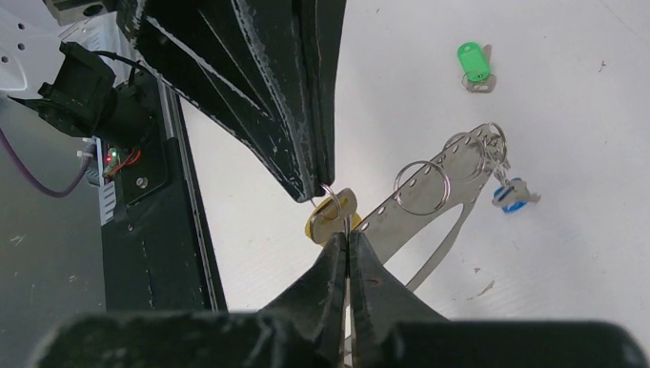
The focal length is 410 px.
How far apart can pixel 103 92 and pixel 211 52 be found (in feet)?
1.41

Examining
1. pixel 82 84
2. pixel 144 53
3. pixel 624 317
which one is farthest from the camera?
pixel 82 84

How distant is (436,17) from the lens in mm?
429

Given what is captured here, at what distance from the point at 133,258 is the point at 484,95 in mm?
422

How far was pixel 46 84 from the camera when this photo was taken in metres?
0.45

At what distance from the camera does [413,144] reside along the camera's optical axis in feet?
1.28

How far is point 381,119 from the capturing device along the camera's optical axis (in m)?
0.41

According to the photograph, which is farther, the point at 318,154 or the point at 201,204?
the point at 201,204

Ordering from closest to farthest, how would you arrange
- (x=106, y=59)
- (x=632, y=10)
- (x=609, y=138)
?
1. (x=609, y=138)
2. (x=632, y=10)
3. (x=106, y=59)

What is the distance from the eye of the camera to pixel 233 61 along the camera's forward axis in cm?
13.6

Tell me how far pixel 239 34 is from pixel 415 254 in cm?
26.9

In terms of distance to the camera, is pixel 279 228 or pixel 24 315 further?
pixel 24 315

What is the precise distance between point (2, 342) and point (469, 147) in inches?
24.81

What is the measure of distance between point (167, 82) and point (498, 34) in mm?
347

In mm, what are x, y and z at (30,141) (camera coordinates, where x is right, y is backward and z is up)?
(-460, -673, 66)

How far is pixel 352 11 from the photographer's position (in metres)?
0.48

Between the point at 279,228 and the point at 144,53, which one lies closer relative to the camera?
the point at 144,53

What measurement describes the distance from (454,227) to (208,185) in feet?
0.93

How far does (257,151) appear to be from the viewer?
0.517 feet

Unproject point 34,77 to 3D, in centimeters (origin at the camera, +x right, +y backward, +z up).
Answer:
(-29.3, -43.7, 10.8)

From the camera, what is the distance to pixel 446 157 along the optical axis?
178mm

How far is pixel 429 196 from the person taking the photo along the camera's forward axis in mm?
174

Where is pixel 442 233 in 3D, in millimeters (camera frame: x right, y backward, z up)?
(102, -349, -42)
